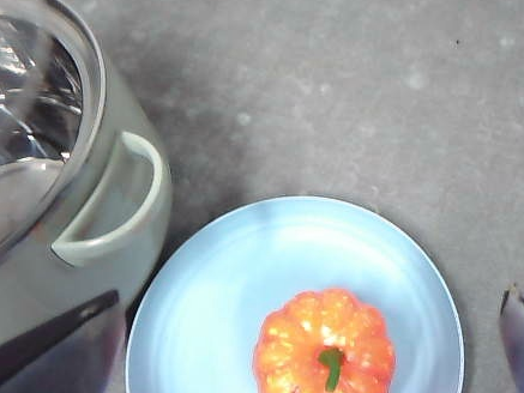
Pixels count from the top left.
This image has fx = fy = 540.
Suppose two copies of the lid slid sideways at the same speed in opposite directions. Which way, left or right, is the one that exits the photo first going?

Left

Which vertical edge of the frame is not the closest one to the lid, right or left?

Right

